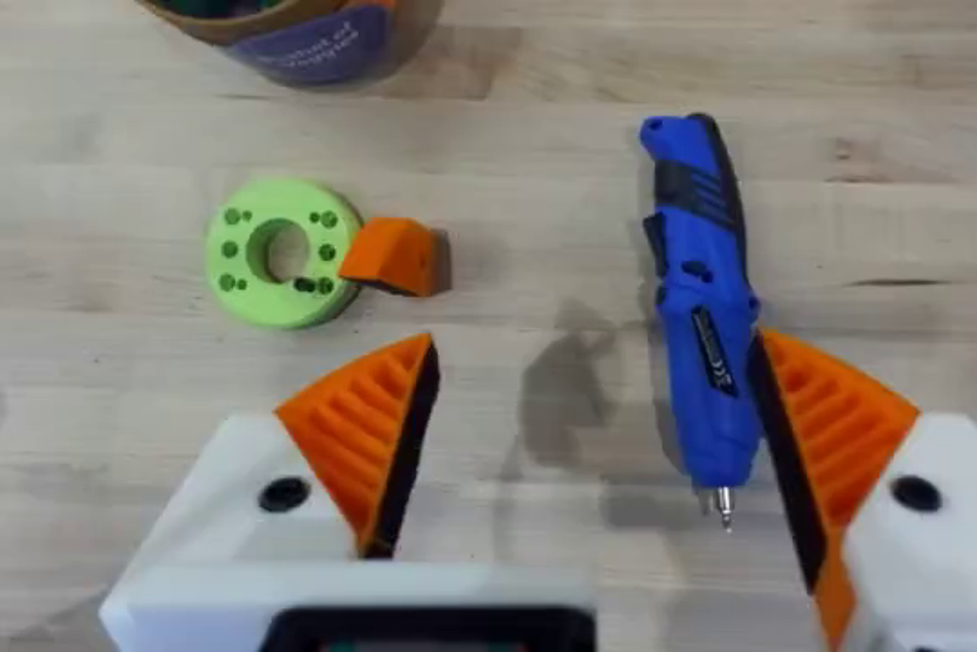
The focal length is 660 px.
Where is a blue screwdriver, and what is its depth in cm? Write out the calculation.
Location: (693, 227)
Edges: (678, 118), (736, 487)
Size in the image = √((736 − 678)² + (487 − 118)²) = 374 px
Physical size ≈ 19.9 cm
Distance from the camera = focal length × physical size ÷ size in the image = 660 × 19.9 ÷ 374 = 35.1 cm
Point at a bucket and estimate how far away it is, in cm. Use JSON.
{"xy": [312, 42], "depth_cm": 34.5}
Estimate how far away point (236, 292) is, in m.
0.38
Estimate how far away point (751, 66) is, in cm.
39.6
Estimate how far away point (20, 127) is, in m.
0.41
